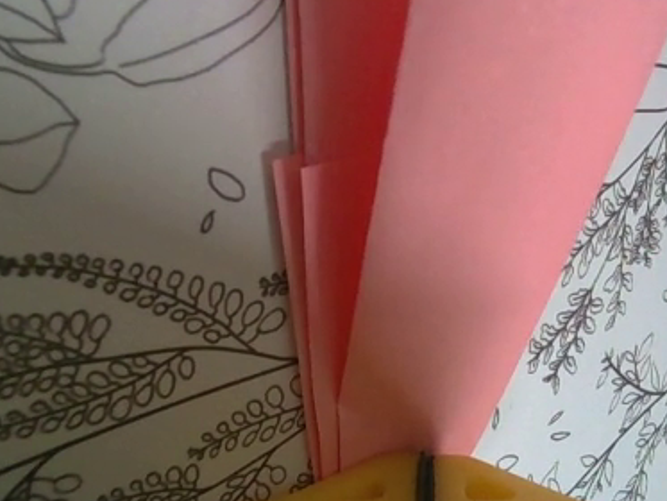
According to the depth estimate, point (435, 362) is 8.5 centimeters from the camera.
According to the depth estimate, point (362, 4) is 6.5 centimeters from the camera.
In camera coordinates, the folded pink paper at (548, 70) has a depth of 7.4 centimeters.
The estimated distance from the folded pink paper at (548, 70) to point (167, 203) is 4.2 centimeters.
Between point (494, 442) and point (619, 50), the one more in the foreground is point (619, 50).
